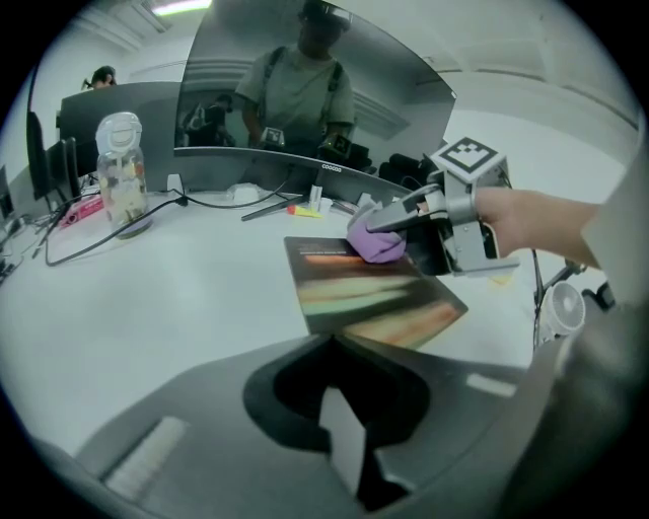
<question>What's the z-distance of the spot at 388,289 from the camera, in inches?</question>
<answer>It's roughly 7.2 inches from the lens.</answer>
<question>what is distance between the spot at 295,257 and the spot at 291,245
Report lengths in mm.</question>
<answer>They're about 29 millimeters apart.</answer>
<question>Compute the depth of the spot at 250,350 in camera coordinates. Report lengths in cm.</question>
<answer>Estimated at 9.5 centimeters.</answer>
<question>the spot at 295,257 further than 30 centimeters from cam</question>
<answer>no</answer>
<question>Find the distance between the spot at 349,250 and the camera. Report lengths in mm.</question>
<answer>It's 239 millimeters away.</answer>
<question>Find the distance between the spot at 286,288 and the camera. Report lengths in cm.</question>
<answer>It's 15.0 centimeters away.</answer>
